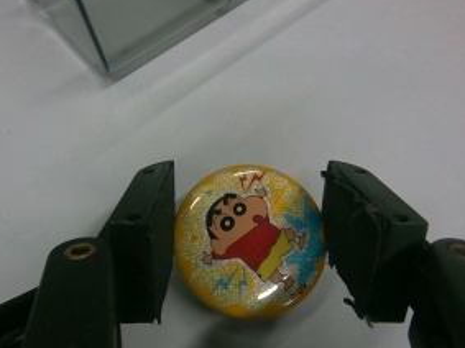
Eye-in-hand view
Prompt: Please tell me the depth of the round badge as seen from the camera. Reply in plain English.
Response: The round badge has a depth from the camera of 8.9cm.

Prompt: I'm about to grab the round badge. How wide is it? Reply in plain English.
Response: Measured across, the round badge comes to 3.7cm.

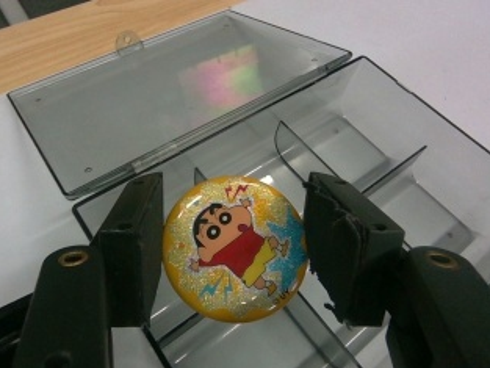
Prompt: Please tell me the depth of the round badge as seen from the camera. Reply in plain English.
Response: The round badge has a depth from the camera of 8.9cm.

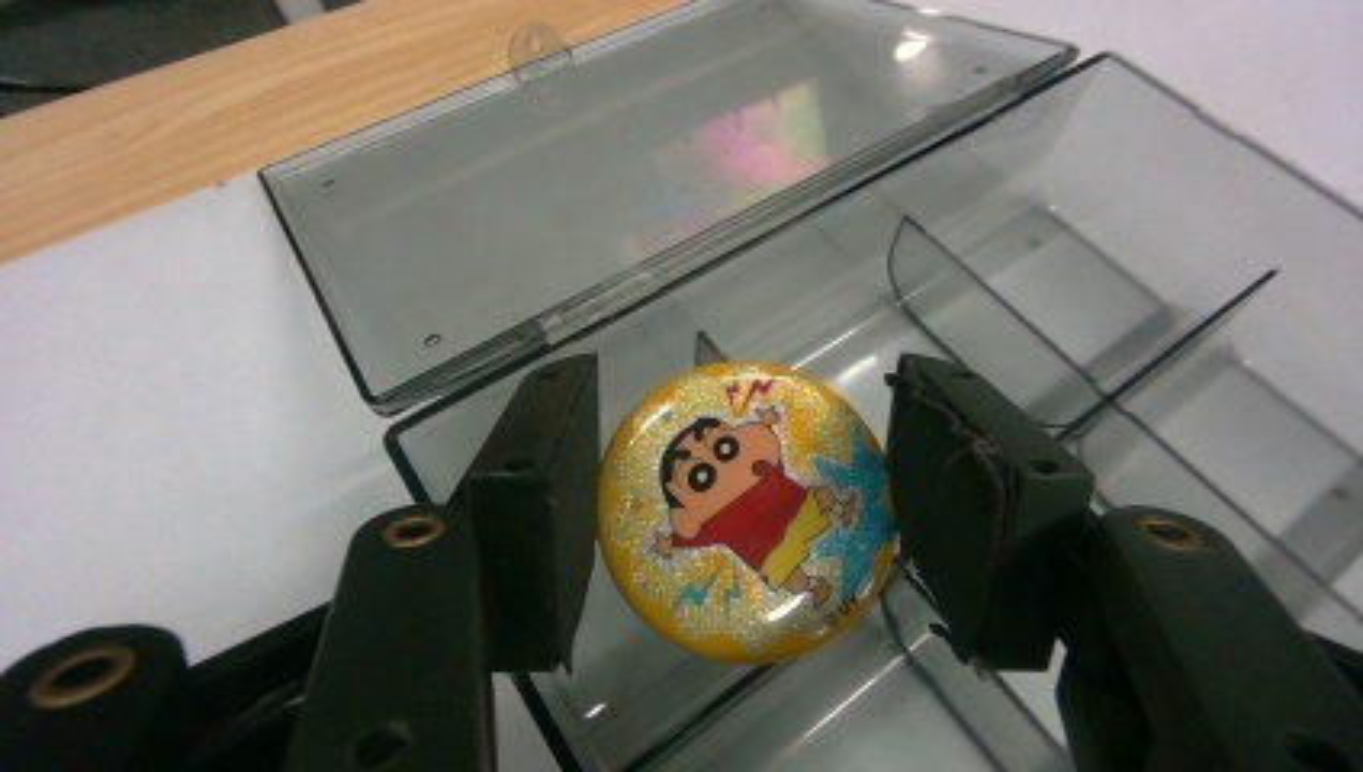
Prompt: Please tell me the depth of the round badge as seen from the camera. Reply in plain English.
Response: The round badge has a depth from the camera of 8.8cm.

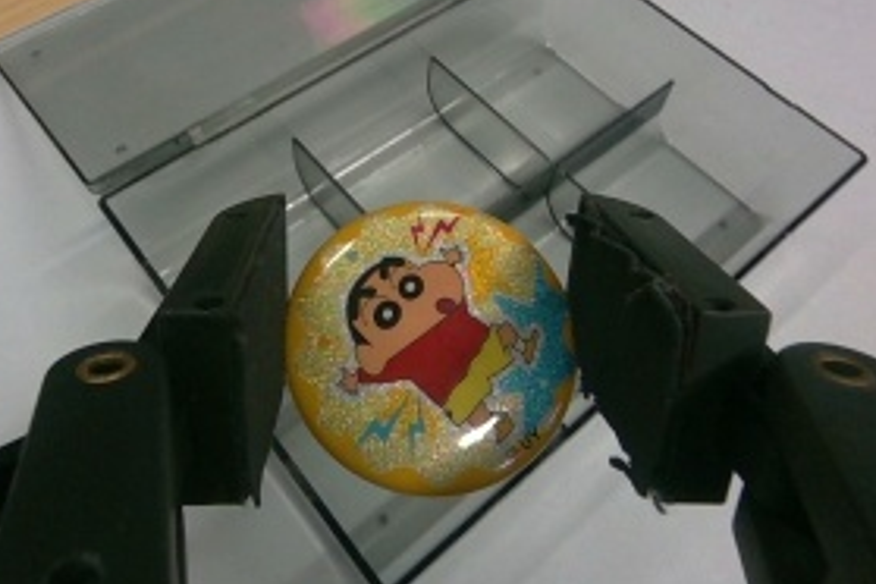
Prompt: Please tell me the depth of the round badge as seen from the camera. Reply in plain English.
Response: The round badge has a depth from the camera of 8.8cm.

